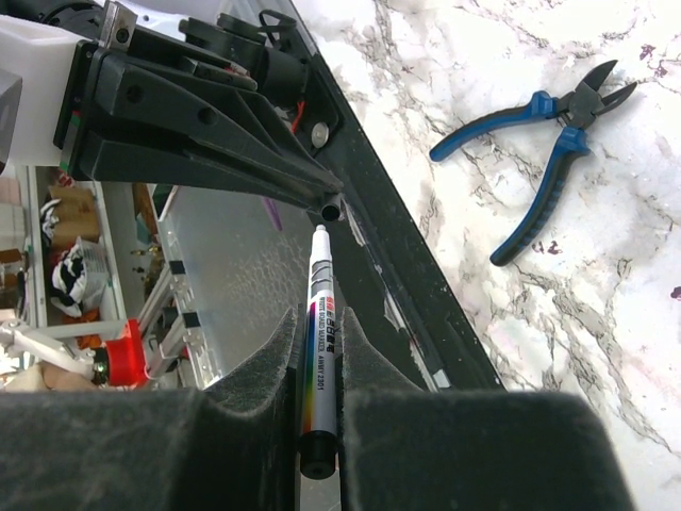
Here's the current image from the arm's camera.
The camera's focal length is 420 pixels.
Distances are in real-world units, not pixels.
point x=375, y=306 distance from point x=658, y=164: 26.6 cm
point x=375, y=306 z distance from camera: 43.6 cm
point x=447, y=374 depth estimate: 37.6 cm
